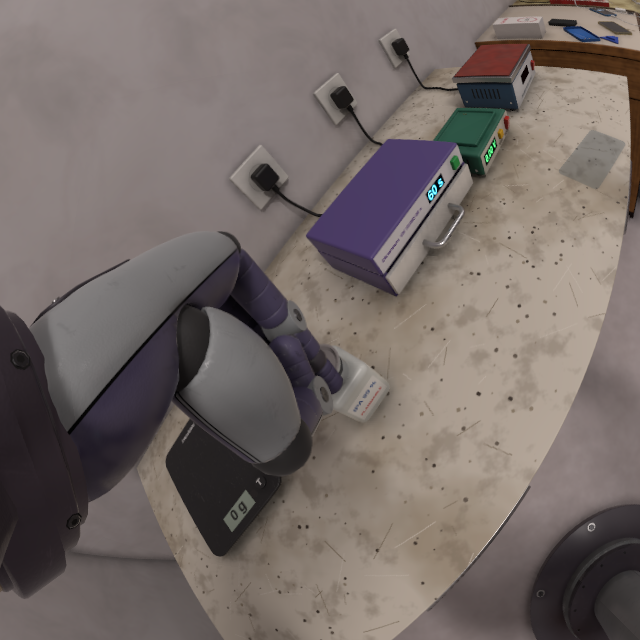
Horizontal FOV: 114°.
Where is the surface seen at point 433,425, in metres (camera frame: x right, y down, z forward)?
(0.117, 0.109, 0.305)

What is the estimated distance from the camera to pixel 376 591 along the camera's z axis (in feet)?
0.794

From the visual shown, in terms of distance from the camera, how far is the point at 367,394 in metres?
0.318

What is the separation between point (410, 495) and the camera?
11.08 inches

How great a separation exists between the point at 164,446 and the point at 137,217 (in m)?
0.408

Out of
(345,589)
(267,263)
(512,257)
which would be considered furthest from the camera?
(267,263)

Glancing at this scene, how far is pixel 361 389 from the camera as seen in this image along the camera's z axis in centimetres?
30.7

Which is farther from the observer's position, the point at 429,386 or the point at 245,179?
the point at 245,179

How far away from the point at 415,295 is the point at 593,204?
28.5cm

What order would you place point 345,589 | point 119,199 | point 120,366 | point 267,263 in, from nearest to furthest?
1. point 120,366
2. point 345,589
3. point 119,199
4. point 267,263

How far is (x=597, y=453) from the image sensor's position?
67.5cm

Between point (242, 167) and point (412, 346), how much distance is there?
38.6 cm

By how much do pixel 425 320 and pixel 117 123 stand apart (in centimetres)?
50.0

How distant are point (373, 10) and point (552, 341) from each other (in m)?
0.775

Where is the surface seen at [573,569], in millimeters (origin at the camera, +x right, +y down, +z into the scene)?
(734, 722, 514)

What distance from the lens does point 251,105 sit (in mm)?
449

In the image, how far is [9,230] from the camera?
0.926 feet

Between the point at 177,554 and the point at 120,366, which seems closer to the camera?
the point at 120,366

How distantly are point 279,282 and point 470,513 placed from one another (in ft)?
1.482

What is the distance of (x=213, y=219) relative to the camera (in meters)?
0.493

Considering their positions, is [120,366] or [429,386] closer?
[120,366]

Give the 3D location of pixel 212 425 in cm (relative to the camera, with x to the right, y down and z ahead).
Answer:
(-3.0, 3.0, 8.4)

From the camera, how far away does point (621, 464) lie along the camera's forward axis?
606mm
